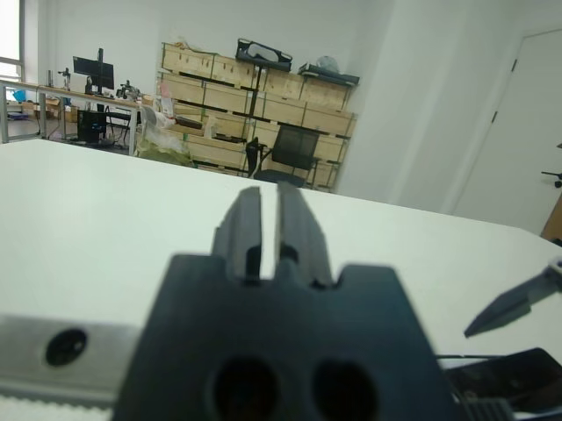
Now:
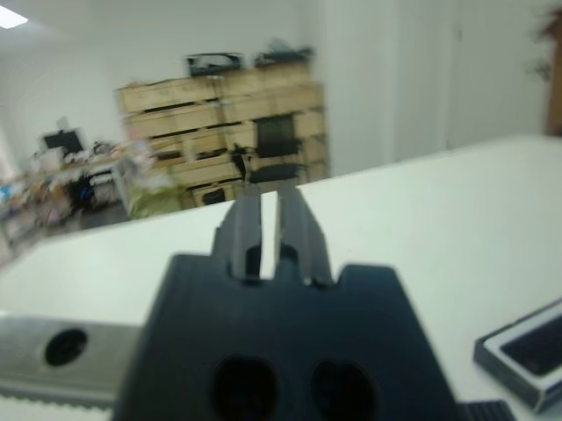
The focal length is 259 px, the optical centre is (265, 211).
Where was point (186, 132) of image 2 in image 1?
[213, 109]
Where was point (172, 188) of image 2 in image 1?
[180, 154]
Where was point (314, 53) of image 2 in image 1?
[358, 83]
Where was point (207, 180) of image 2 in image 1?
[215, 161]
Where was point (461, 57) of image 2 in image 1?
[489, 140]
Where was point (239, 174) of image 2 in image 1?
[246, 168]
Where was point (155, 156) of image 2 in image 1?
[175, 119]
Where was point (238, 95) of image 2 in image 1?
[274, 94]
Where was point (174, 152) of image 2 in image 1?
[194, 122]
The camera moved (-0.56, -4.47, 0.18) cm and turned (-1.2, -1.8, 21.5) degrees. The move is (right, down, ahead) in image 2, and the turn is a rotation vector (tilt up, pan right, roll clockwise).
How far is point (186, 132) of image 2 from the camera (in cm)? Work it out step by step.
In image 1: (213, 109)
Lens distortion: small
Corrected for the turn = (213, 109) rotated by (1.2, 1.8, -21.5) degrees = (186, 128)
Shift in y = 128 - 132 = -4 px, too small to triangulate
Depth by eye ≈ 287.9 cm
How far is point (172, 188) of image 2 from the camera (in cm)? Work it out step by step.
In image 1: (180, 154)
Lens distortion: small
Corrected for the turn = (180, 154) rotated by (1.2, 1.8, -21.5) degrees = (173, 183)
Shift in y = 183 - 188 = -5 px, too small to triangulate
Depth by eye ≈ 222.2 cm
